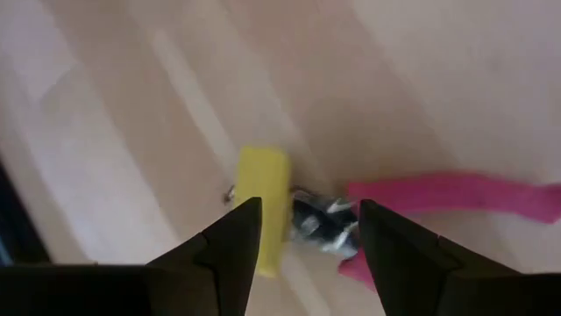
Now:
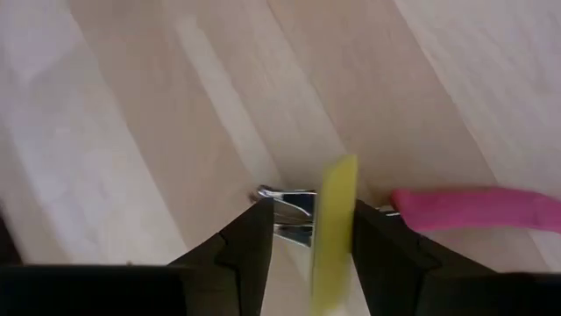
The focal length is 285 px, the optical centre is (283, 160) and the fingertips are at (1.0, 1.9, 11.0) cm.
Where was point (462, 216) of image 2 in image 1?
[416, 203]
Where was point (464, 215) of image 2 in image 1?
[418, 202]
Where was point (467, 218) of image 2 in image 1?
[422, 204]
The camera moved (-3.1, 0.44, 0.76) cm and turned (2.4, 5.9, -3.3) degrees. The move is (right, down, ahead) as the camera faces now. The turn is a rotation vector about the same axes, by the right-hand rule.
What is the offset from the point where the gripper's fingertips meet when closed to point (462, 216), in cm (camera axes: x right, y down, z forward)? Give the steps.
Match in image 1: (416, 203)
Lens distortion: small
Without the rotation = (416, 203) rotated by (-2.4, -5.9, 3.3) degrees = (380, 220)
Shift in x = 380 - 462 = -82 px
Pixels from centre = 380 - 283 = 97 px
Depth = (focal length * move right - pixels from centre * move ahead) / shift = (285 * (-3.1) - 97 * 0.76) / (-82) = (-883.5 - 73.72) / (-82) = -957.22 / (-82) = 11.7 cm
Right of the camera ~ 7.5 cm
Down from the camera ~ 2.3 cm
From the fingertips = (right, down, depth) - fingertips = (7.5, 2.3, 11.7) - (1.0, 1.9, 11.0) = (6.5, 0.4, 0.7) cm
Between the fingers? no
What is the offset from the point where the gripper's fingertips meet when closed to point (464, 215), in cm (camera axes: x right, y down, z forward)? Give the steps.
Match in image 1: (418, 202)
Lens distortion: small
Without the rotation = (418, 202) rotated by (-2.4, -5.9, 3.3) degrees = (382, 219)
Shift in x = 382 - 464 = -82 px
Pixels from centre = 382 - 283 = 99 px
Depth = (focal length * move right - pixels from centre * move ahead) / shift = (285 * (-3.1) - 99 * 0.76) / (-82) = (-883.5 - 75.24) / (-82) = -958.74 / (-82) = 11.7 cm
Right of the camera = (x - centre x) * depth / focal length = (464 - 283) * 11.7 / 285 = 7.4 cm
Down from the camera = (y - centre y) * depth / focal length = (215 - 160) * 11.7 / 285 = 2.3 cm
From the fingertips = (right, down, depth) - fingertips = (7.4, 2.3, 11.7) - (1.0, 1.9, 11.0) = (6.4, 0.4, 0.7) cm
Between the fingers? no
